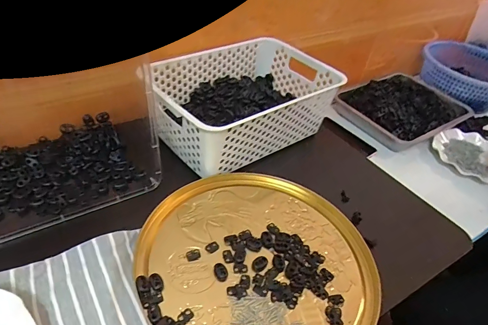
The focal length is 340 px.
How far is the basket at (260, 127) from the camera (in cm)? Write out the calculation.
Edge pixels: (155, 122), (347, 77)
Actual size ≈ 34.3 cm
Apparent size = √((347 - 155)² + (122 - 77)²) = 197 px
Distance = focal length · actual size / apparent size = 340 · 34.3 / 197 = 59.2 cm
